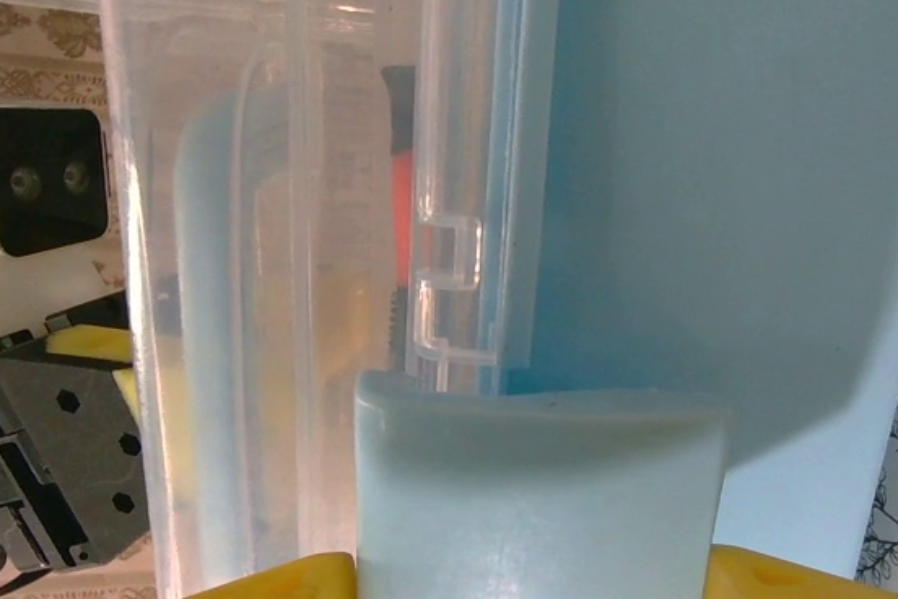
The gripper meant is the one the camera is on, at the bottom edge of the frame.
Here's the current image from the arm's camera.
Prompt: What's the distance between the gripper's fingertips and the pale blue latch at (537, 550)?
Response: 15mm

